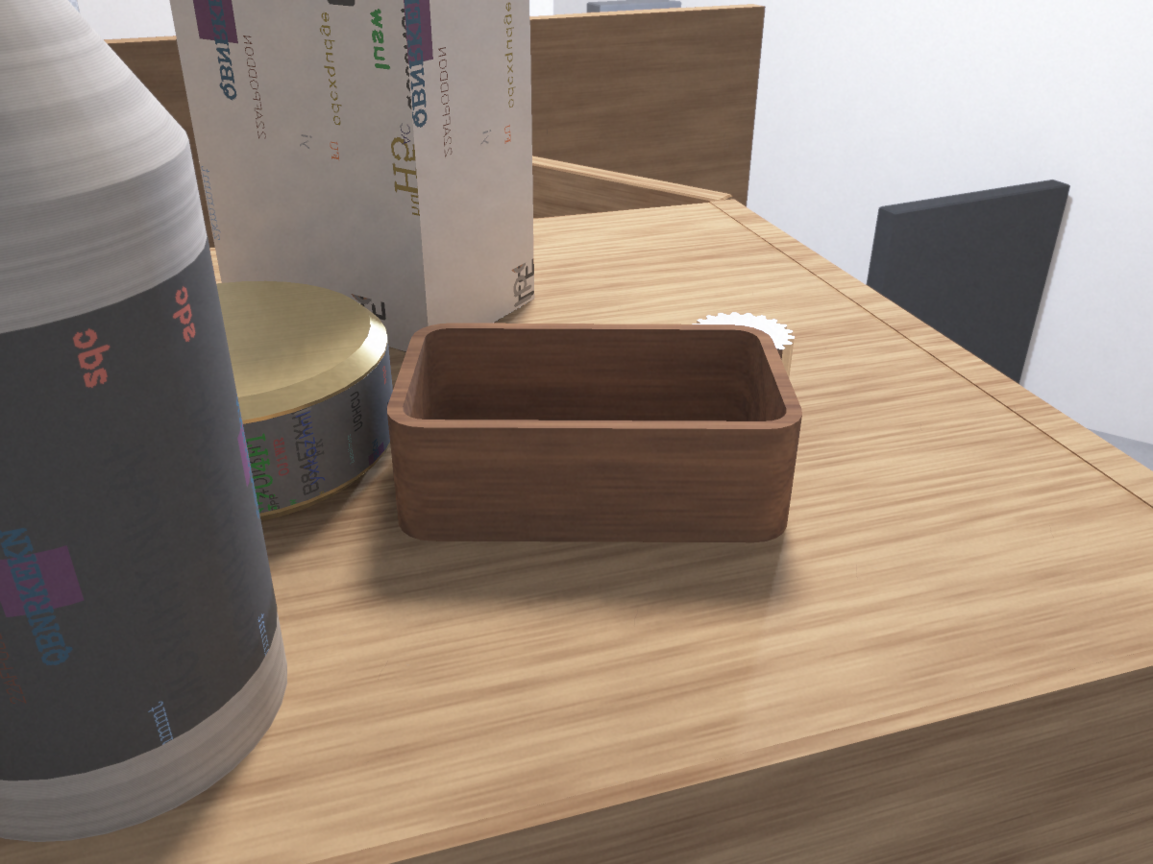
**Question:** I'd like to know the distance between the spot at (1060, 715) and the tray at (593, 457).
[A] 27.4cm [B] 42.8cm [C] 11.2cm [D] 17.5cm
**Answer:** C

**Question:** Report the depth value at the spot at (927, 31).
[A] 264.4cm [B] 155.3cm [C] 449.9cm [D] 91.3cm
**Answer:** A

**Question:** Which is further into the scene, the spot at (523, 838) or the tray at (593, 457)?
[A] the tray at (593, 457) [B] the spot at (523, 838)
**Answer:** A

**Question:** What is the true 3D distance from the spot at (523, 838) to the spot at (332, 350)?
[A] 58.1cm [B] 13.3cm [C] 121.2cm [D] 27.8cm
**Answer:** B

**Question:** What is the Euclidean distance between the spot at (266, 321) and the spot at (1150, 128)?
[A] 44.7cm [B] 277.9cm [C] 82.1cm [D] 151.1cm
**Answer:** B

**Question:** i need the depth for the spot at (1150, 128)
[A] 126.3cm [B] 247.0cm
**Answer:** B

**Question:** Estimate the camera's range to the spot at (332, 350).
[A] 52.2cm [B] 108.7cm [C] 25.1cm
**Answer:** C

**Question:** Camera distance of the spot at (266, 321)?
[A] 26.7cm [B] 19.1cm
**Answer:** A

